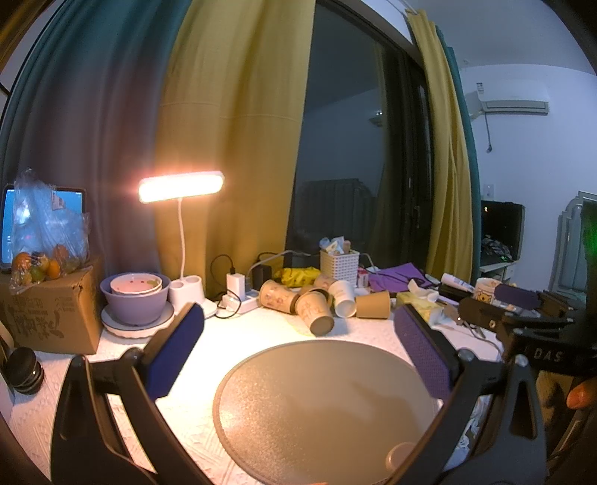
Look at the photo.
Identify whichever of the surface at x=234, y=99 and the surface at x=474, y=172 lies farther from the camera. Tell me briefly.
The surface at x=474, y=172 is deeper.
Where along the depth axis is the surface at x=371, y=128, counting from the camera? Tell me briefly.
Depth: 116 centimeters.
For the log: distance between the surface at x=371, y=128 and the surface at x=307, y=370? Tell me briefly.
approx 127 centimeters
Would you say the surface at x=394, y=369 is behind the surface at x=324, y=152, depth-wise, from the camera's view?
No.
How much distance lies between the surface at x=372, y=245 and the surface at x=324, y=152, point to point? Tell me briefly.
Looks like 65 centimeters.
